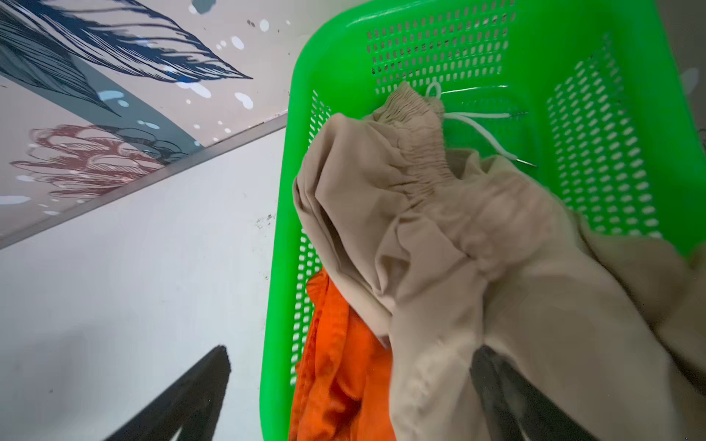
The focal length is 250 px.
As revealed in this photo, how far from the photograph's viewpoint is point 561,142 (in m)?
0.22

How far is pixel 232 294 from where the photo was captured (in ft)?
1.03

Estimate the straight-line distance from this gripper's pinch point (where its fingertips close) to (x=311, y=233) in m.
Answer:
0.08

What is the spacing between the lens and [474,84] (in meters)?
0.28

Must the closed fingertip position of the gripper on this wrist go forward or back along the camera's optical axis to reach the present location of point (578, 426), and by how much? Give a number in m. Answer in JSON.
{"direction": "back", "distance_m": 0.035}

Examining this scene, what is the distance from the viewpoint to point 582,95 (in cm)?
20.5

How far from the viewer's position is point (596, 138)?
191 mm

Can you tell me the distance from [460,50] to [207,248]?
0.38 meters

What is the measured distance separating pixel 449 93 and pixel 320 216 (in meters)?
0.23

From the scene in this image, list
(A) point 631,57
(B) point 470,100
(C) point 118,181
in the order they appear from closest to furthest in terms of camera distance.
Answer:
(A) point 631,57
(B) point 470,100
(C) point 118,181

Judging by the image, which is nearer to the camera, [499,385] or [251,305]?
[499,385]

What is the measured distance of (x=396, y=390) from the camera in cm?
12.8

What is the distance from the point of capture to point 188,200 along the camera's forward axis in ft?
1.22

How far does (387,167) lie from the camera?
176 millimetres

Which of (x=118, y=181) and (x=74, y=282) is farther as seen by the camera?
(x=118, y=181)

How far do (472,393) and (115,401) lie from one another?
0.45m

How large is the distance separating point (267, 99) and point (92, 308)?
401 mm

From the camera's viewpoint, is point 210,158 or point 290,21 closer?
point 290,21

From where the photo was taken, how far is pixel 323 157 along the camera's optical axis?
15.9 centimetres

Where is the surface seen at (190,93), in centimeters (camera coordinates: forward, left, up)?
(33.4, 21.8, 15.6)

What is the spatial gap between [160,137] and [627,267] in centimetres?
53.2

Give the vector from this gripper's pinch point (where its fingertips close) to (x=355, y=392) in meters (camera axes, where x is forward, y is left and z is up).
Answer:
(0.064, -0.003, -0.055)

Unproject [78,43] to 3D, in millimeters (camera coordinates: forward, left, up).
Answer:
(260, 287, 171)

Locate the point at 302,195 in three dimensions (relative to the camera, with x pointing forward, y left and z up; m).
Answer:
(0.159, 0.031, 0.013)

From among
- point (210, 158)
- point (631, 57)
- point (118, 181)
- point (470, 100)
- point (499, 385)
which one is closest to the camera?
point (499, 385)

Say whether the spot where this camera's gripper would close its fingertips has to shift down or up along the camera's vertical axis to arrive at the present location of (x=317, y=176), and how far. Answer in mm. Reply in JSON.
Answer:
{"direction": "up", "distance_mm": 75}

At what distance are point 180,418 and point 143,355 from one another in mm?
373
